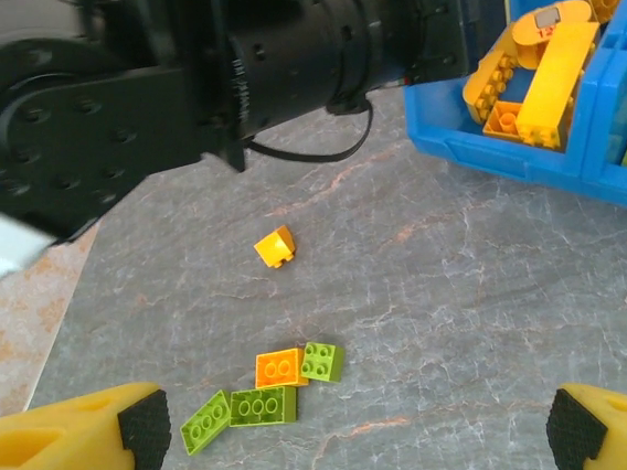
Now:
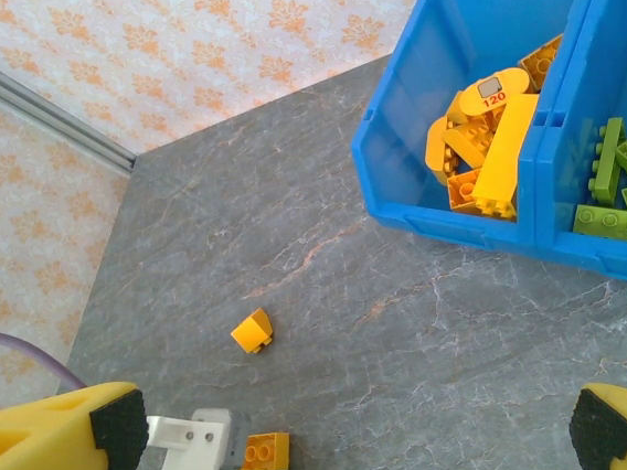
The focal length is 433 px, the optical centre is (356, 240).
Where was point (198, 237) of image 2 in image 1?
hidden
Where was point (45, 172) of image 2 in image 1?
hidden
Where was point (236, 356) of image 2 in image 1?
[256, 270]
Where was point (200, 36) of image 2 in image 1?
out of view
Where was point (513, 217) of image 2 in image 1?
[557, 147]
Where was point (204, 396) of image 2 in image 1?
[222, 305]
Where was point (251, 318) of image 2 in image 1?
[275, 234]
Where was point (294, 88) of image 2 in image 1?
hidden
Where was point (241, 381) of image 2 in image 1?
[260, 293]
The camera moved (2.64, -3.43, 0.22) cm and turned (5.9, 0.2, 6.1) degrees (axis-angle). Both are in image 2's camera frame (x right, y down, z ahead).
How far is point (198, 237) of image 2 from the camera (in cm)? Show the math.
Match in image 1: hidden, so can't triangulate
Depth ≈ 61.4 cm
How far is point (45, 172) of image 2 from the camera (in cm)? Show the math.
Match in image 1: hidden, so can't triangulate
Depth ≈ 75.0 cm
